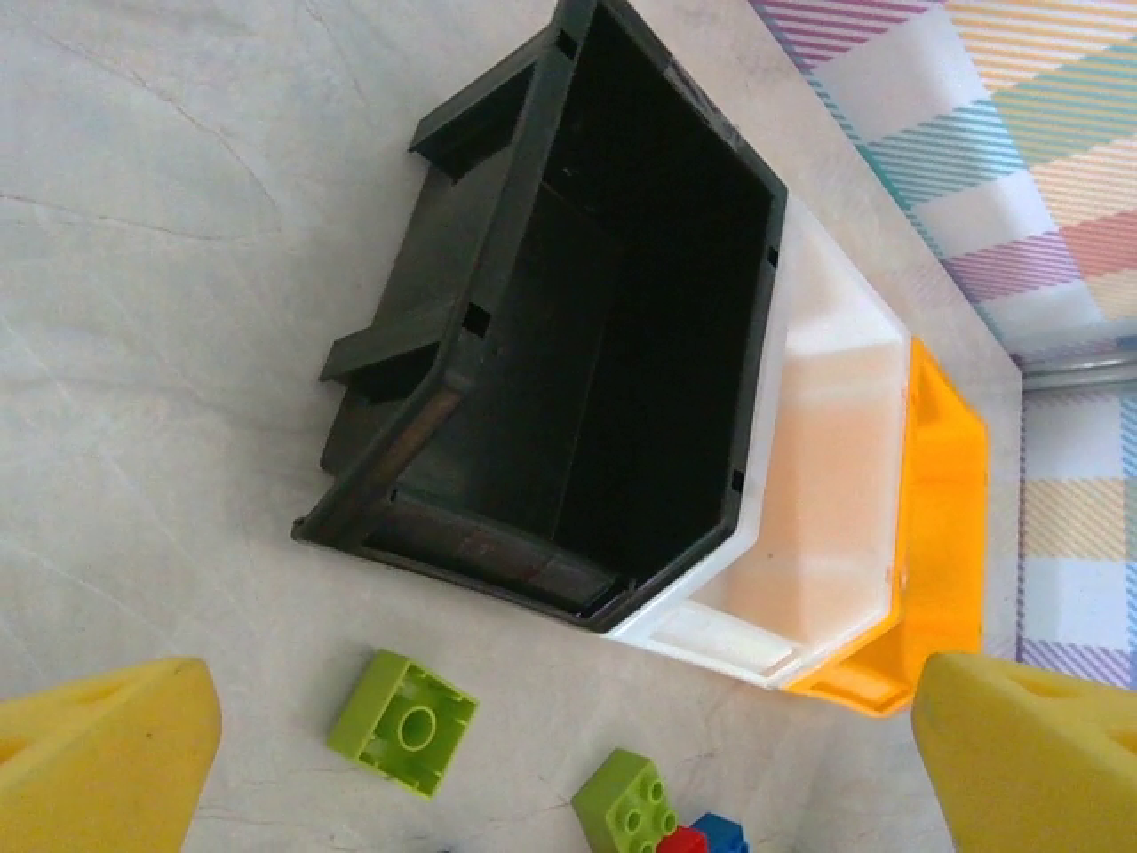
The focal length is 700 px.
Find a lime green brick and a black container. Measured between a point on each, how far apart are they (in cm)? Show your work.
Lime green brick: at (404, 720), depth: about 20.5 cm
Black container: at (539, 443), depth: about 27.5 cm
Difference in the image plane: about 8.9 cm
Depth difference = 27.5 - 20.5 = 7.0 cm
Total distance = sqrt(difference in the image plane^2 + depth difference^2) = sqrt(8.9^2 + 7.0^2) = 11.3 cm
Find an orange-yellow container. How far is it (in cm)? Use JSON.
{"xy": [871, 676], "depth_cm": 36.0}
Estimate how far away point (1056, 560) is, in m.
0.735
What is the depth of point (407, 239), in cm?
24.1
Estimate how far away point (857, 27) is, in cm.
45.1
